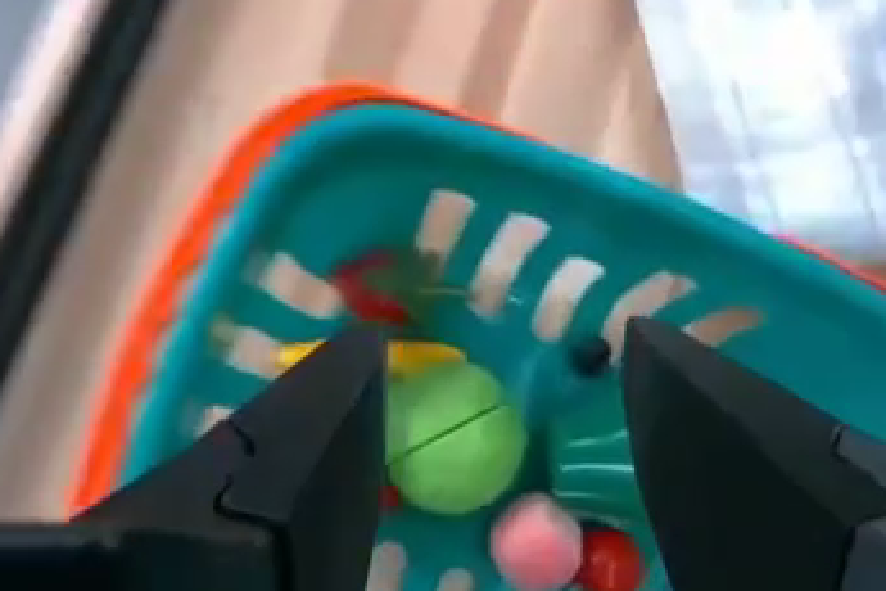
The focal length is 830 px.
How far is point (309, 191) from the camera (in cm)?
25.4
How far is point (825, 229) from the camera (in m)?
0.317
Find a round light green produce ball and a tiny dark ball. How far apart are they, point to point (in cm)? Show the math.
Round light green produce ball: pixel (458, 438), depth ≈ 26.9 cm
Tiny dark ball: pixel (589, 350), depth ≈ 31.3 cm
Offset across the image ≈ 5.4 cm
Depth offset = 31.3 - 26.9 = 4.4 cm
Straight-line distance = √(offset across the image² + depth offset²) = √(5.4² + 4.4²) = 7.0 cm
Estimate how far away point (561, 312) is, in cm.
32.0
